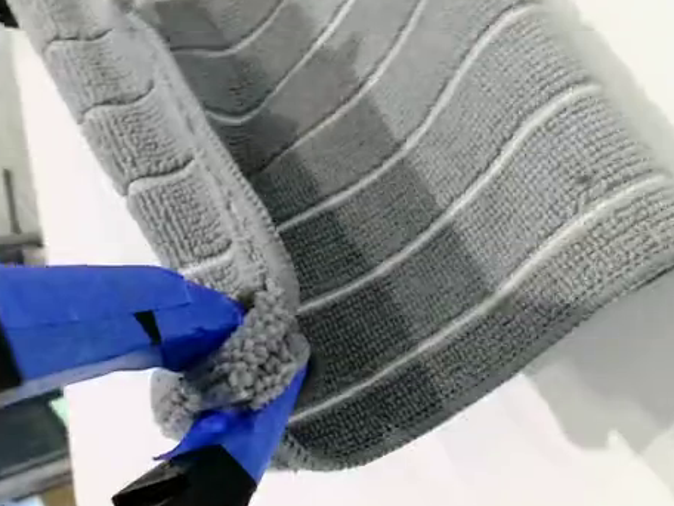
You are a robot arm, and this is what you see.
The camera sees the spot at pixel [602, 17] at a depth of 0.158 meters.
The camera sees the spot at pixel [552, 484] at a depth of 0.169 meters.
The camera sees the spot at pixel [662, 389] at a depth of 0.149 meters.
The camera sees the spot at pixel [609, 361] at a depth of 0.157 meters.
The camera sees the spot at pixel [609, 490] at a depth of 0.158 meters.
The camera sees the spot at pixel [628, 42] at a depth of 0.156 meters.
